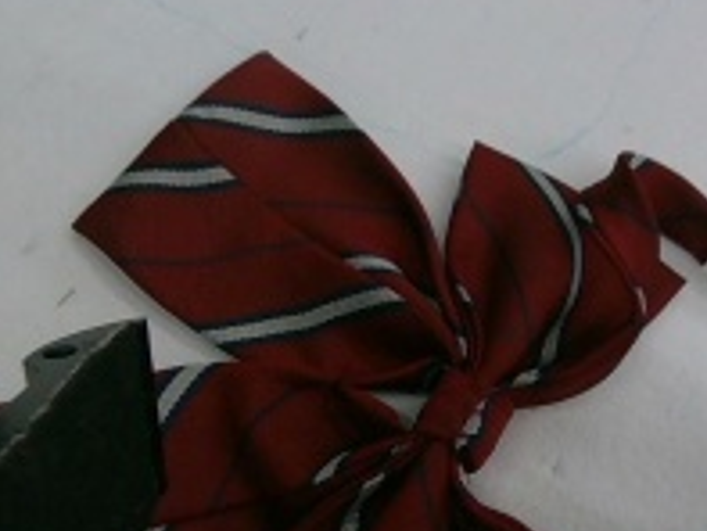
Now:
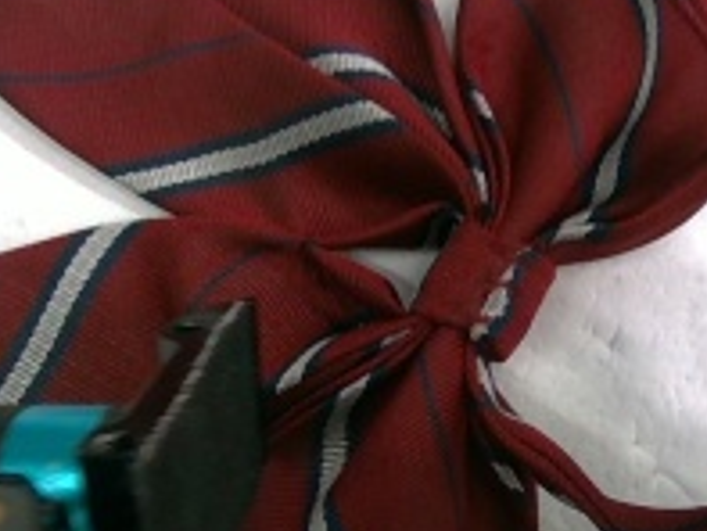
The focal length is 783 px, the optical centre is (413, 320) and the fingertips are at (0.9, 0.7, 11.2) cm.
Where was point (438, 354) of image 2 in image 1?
[431, 459]
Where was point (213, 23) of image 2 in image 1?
[278, 232]
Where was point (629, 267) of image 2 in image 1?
[566, 413]
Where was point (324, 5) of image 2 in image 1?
[356, 224]
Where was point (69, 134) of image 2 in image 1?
[173, 302]
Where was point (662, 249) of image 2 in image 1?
[587, 401]
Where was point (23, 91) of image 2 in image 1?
[142, 271]
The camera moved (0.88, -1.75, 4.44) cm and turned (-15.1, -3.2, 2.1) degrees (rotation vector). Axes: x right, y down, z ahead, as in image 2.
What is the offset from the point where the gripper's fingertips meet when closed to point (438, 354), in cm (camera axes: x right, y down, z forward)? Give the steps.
In image 1: (431, 459)
Lens distortion: small
Without the rotation = (431, 459) rotated by (15.1, 3.2, -2.1) degrees = (476, 250)
Parallax in y = 250 - 354 = -104 px
Pixels from centre = 250 - 320 = -70 px
Depth = (focal length * move down - pixels from centre * move ahead) / parallax = (783 * (-1.75) - (-70) * 4.44) / (-104) = (-1370.25 - (-310.8)) / (-104) = -1059.45 / (-104) = 10.2 cm
Right of the camera = (x - centre x) * depth / focal length = (438 - 413) * 10.2 / 783 = 0.3 cm
Down from the camera = (y - centre y) * depth / focal length = (354 - 320) * 10.2 / 783 = 0.4 cm
Offset = (right, down, depth) - fingertips = (0.3, 0.4, 10.2) - (0.9, 0.7, 11.2) = (-0.6, -0.3, -1.0) cm
Would the fingertips close on that exact spot? yes
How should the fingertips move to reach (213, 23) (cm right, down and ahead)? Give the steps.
In image 1: (278, 232)
Lens distortion: small
Without the rotation = (278, 232) rotated by (15.1, 3.2, -2.1) degrees = (308, 18)
Parallax in x = 308 - 213 = 95 px
Pixels from centre = 308 - 413 = -105 px
Depth = (focal length * move right - pixels from centre * move ahead) / parallax = (783 * 0.88 - (-105) * 4.44) / 95 = (689.04 - (-466.2)) / 95 = 1155.24 / 95 = 12.2 cm
Right of the camera = (x - centre x) * depth / focal length = (213 - 413) * 12.2 / 783 = -3.1 cm
Down from the camera = (y - centre y) * depth / focal length = (23 - 320) * 12.2 / 783 = -4.6 cm
Offset = (right, down, depth) - fingertips = (-3.1, -4.6, 12.2) - (0.9, 0.7, 11.2) = (-4.0, -5.3, 1.0) cm
Would the fingertips close on that exact spot? no
